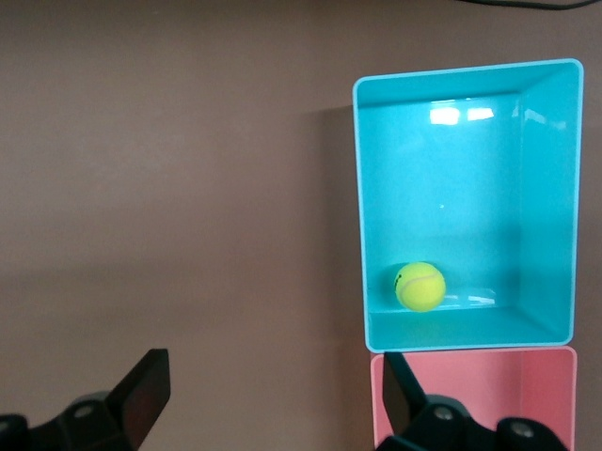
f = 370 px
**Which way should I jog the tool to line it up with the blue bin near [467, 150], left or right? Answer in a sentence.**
Relative to the end effector, the blue bin falls on the right.

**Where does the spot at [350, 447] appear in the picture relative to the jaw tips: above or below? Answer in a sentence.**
The spot at [350, 447] appears below the jaw tips in the picture.

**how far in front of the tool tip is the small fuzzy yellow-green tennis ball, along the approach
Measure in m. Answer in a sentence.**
Moving straight along its axis, the tool tip reaches the level of the small fuzzy yellow-green tennis ball after 0.290 m.

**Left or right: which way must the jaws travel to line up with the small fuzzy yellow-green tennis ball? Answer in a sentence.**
To reach the small fuzzy yellow-green tennis ball, the hand has to go right.

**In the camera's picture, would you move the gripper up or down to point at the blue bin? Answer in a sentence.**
In the wrist camera image, pointing straight at the blue bin requires the gripper to move up.

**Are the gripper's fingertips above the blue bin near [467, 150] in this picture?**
No.

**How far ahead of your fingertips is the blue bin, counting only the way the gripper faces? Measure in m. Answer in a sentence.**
For the fingertips to be even with the blue bin, the arm must advance 0.339 m.

